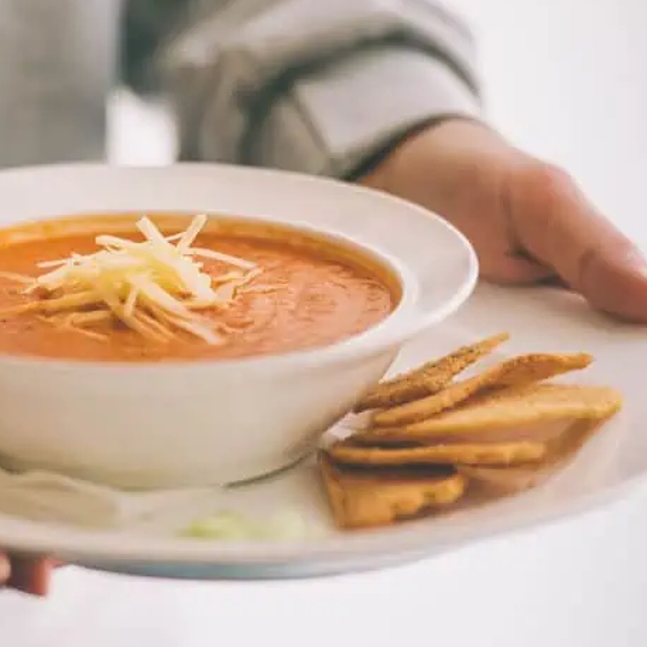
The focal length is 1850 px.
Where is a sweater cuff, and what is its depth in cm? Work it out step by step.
Location: (359, 112)
Edges: (249, 157), (458, 75)
Size in the image = sqrt((458 - 249)^2 + (157 - 75)^2) = 225 px
True size: about 9.0 cm
Distance from the camera = focal length * true size / size in the image = 1850 * 9.0 / 225 = 74.0 cm
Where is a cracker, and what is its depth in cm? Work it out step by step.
Location: (503, 414)
Edges: (351, 437), (619, 394)
Size in the image = sqrt((619 - 351)^2 + (437 - 394)^2) = 271 px
True size: about 7.7 cm
Distance from the camera = focal length * true size / size in the image = 1850 * 7.7 / 271 = 52.6 cm
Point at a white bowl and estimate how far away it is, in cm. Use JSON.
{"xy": [141, 396], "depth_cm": 49.5}
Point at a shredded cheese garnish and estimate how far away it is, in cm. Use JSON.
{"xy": [140, 286], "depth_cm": 53.9}
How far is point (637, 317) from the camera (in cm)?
59.8
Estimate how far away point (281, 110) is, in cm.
76.9
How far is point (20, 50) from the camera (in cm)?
87.5
